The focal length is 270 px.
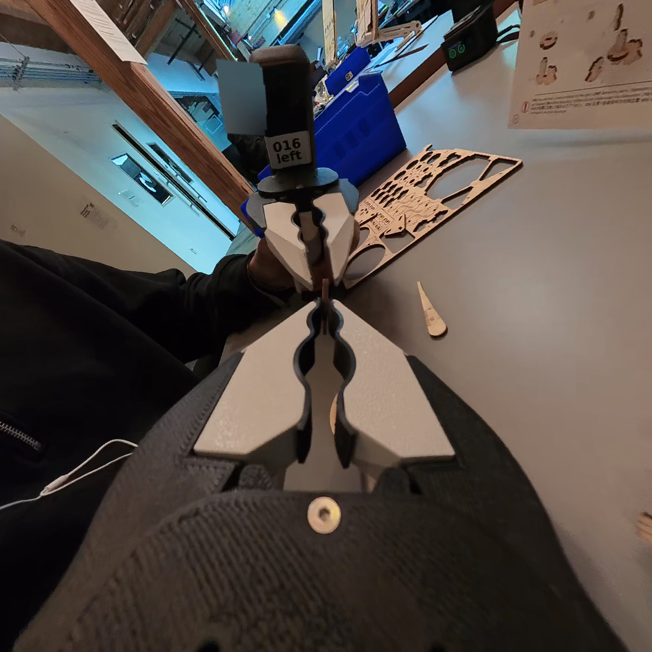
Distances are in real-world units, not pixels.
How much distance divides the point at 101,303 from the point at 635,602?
482mm

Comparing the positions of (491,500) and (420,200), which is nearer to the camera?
(491,500)

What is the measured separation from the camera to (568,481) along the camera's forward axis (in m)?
0.11

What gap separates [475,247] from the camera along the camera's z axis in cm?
21.1

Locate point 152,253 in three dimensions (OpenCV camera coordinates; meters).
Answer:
(-2.332, -0.977, 3.688)

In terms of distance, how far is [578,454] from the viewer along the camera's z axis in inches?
4.28

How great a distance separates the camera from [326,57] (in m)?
1.95

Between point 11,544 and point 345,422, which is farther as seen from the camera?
point 11,544

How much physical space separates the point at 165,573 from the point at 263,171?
0.69 metres

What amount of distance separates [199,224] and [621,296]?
5.44m

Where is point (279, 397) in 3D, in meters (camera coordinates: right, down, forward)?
(-0.013, 0.020, 0.078)

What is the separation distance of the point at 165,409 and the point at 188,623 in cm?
34.0

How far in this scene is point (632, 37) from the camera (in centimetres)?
16.0

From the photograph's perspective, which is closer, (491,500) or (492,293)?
(491,500)

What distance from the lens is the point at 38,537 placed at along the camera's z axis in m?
0.19

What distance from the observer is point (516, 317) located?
15.8cm

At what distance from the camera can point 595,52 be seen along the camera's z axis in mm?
178

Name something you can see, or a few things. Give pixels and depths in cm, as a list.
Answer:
- small wooden stick [432,314]: 19.4 cm
